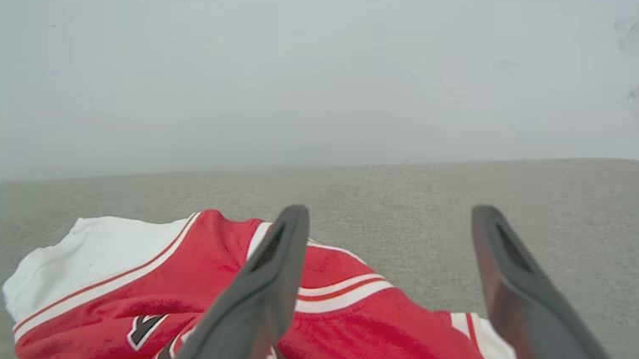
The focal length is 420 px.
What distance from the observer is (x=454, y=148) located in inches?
24.92

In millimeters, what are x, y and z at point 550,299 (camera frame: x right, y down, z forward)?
(43, 23, 71)

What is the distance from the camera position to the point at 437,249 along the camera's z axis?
32.4 cm

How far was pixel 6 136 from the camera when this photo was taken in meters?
0.779

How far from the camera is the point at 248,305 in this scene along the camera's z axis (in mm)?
81

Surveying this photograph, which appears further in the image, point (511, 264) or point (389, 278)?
point (389, 278)

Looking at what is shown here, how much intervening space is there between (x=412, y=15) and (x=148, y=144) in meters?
0.473

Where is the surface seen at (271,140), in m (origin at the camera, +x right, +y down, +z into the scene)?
(-0.076, -0.063, 0.685)

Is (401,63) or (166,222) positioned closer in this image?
(166,222)

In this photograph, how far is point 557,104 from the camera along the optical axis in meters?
0.567

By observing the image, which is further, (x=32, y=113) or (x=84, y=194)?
(x=32, y=113)

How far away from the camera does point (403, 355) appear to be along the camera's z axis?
0.726ft

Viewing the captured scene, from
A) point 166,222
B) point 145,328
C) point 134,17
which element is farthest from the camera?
point 134,17

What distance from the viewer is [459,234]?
0.336 meters

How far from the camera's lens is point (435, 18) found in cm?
54.6

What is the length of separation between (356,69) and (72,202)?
0.388 m

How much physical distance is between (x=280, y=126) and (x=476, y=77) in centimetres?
30.9

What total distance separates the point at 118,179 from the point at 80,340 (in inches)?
12.21

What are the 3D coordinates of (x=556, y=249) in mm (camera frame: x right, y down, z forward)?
(191, 56, 307)

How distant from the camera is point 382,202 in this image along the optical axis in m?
0.398

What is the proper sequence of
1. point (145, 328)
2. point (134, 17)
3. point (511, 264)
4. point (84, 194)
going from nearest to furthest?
point (511, 264)
point (145, 328)
point (84, 194)
point (134, 17)

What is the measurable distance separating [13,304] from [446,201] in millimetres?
357
